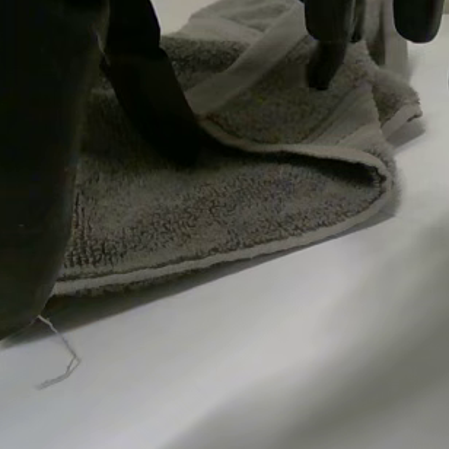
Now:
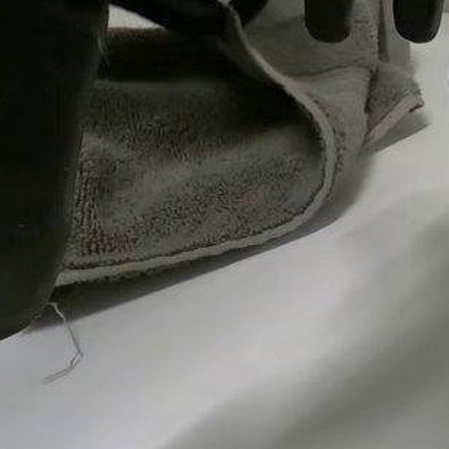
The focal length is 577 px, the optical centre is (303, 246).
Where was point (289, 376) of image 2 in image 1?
[286, 382]
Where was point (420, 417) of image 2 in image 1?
[418, 423]
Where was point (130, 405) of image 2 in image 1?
[125, 413]
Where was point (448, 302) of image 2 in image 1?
[446, 306]
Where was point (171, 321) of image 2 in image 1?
[167, 327]
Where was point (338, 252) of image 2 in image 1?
[336, 257]
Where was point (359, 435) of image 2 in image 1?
[356, 441]
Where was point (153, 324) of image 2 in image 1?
[150, 330]
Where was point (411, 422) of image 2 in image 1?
[409, 427]
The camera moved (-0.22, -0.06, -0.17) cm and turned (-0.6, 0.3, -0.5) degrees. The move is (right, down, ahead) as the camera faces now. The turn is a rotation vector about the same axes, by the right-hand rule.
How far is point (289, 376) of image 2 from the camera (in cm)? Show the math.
Match in image 1: (286, 382)
Lens distortion: small
Corrected for the turn = (286, 382) rotated by (0.6, -0.3, 0.5) degrees = (282, 375)
Shift in x = 282 - 289 = -7 px, too small to triangulate
Depth by eye ≈ 17.0 cm
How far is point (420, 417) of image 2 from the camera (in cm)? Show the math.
Match in image 1: (418, 423)
Lens distortion: small
Corrected for the turn = (418, 423) rotated by (0.6, -0.3, 0.5) degrees = (413, 417)
Shift in x = 413 - 420 = -7 px, too small to triangulate
Depth by eye ≈ 15.1 cm
